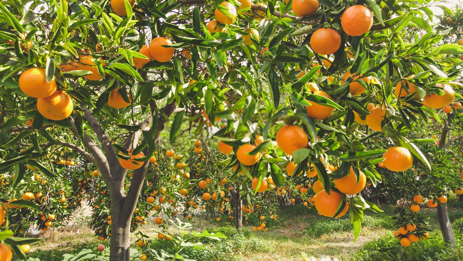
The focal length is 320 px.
Input: Check which is bigger: the green leaf at pixel (360, 155) or the cluster of oranges at pixel (46, 94). Answer in a sentence.
Output: The larger object between the green leaf at pixel (360, 155) and the cluster of oranges at pixel (46, 94) turns out to be the cluster of oranges.
Input: Estimate the real-world distance between the green leaf at pixel (360, 155) and the cluster of oranges at pixel (46, 94). (Unit: metres) Answer in a sentence.
Output: As the crow flies, the green leaf at pixel (360, 155) to the cluster of oranges at pixel (46, 94) is 0.587 m.
Input: The ripe orange at pixel (36, 83) — how wide is it in reality (metres)? Answer in a sentence.
Output: The breadth of the ripe orange at pixel (36, 83) is about 0.071 m.
Input: What's the camera depth reading for the ripe orange at pixel (36, 83) (metres)? Answer in a sentence.
Output: From the lens, the ripe orange at pixel (36, 83) is about 0.583 m away.
